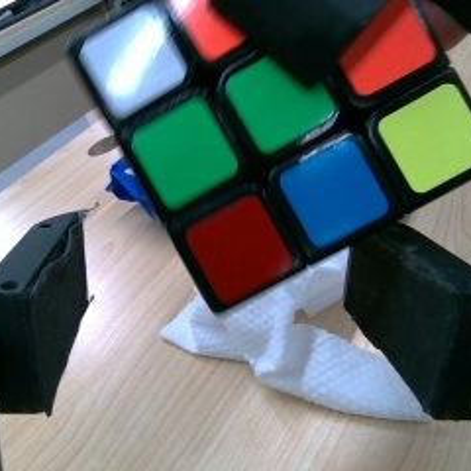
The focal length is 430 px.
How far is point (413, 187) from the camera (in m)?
0.08
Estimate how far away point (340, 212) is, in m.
0.08
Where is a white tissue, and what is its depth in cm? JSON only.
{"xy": [305, 362], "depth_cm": 19.1}
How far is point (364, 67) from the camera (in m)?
0.07
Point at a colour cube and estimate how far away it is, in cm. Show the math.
Location: (283, 163)
Edge pixels: (139, 181), (425, 24)
Size in the image = √((425 - 139)² + (181 - 24)²) = 326 px
True size ≈ 5.7 cm
Depth = focal length · true size / size in the image = 430 · 5.7 / 326 = 7.5 cm
